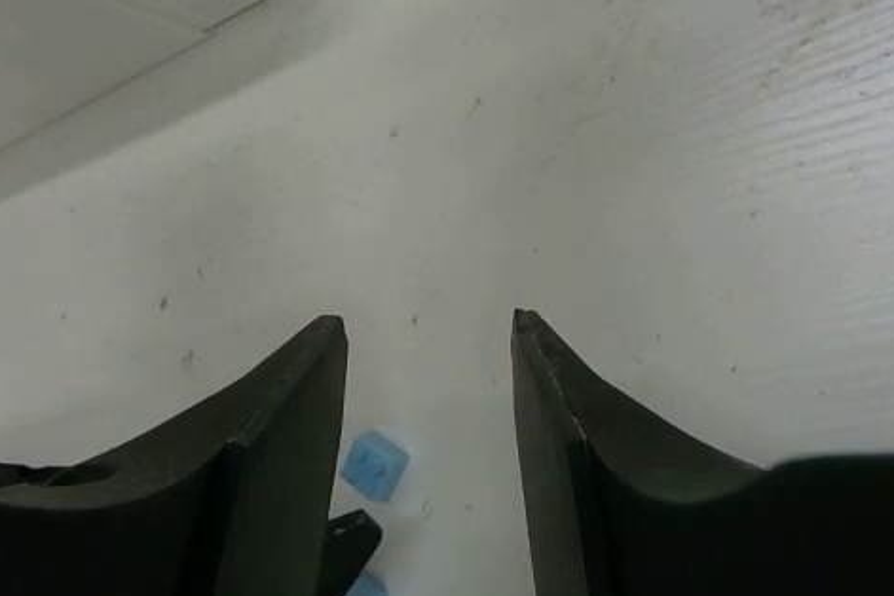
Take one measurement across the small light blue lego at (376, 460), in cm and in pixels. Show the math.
True span ≈ 1.9 cm
Opposite edges: (362, 492), (385, 440)
Span in pixels = sqrt((385 - 362)^2 + (492 - 440)^2) = 57 px
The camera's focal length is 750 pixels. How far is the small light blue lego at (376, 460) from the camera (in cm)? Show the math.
Distance from the camera = focal length * true span / span in pixels = 750 * 1.9 / 57 = 25.0 cm
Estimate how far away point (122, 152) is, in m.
0.327
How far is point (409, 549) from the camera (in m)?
0.240
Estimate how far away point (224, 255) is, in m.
0.291
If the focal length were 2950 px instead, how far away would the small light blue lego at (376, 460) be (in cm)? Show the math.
Distance from the camera = focal length * true span / span in pixels = 2950 * 1.9 / 57 = 98.3 cm
